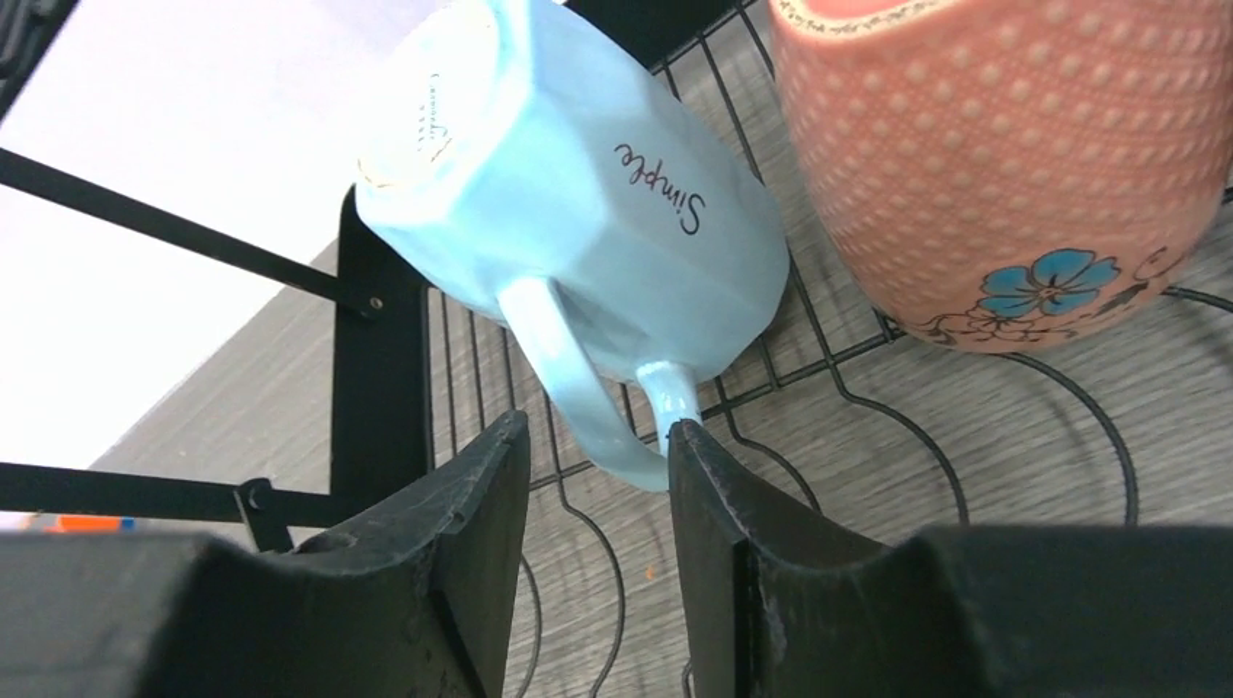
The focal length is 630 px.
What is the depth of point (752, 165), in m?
0.243
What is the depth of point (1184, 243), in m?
0.128
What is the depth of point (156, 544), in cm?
3.3
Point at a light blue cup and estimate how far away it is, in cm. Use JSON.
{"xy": [559, 195], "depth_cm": 12.8}
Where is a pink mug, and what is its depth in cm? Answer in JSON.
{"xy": [1012, 124], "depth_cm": 9.5}
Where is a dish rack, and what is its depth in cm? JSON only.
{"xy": [887, 413], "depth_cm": 19.1}
